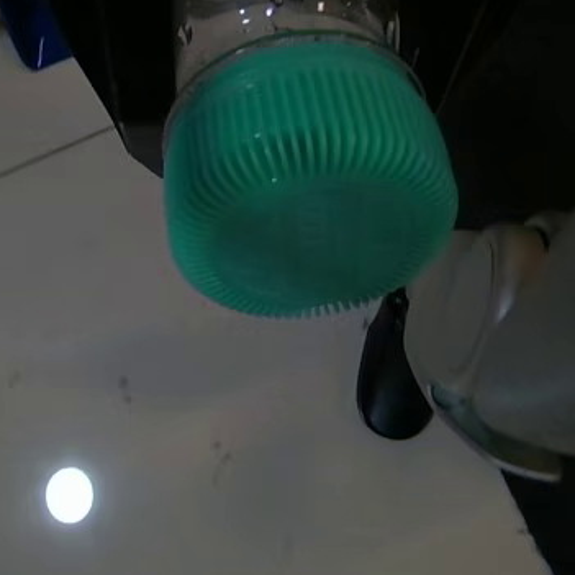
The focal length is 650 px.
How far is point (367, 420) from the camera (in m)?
0.575
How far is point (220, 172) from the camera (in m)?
0.063
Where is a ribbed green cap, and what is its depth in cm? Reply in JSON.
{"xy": [313, 190], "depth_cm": 6.3}
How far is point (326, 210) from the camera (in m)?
0.065
